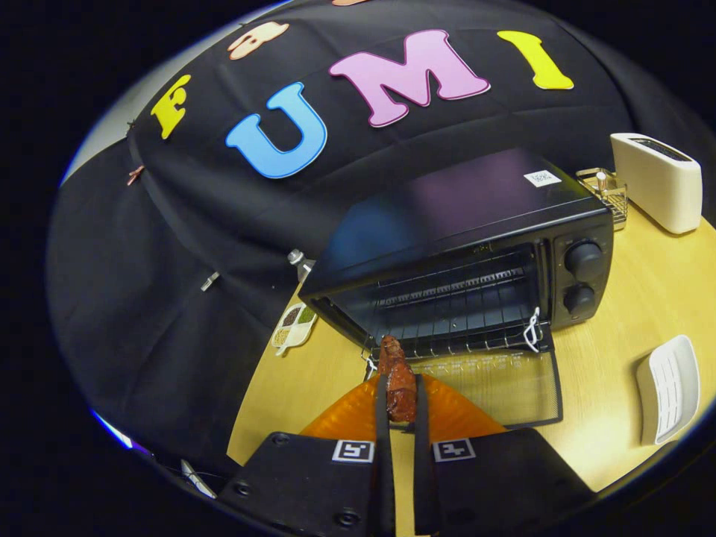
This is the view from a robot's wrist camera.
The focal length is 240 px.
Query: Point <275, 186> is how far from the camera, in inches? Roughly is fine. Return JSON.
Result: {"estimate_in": 29}
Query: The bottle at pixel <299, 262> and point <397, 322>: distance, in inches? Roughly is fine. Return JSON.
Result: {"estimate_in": 8}
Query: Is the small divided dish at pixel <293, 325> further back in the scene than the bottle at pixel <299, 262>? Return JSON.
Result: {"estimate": true}
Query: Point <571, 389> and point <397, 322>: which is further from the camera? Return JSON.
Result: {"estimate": "point <397, 322>"}
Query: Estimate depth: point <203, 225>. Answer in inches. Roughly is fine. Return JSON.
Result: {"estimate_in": 34}
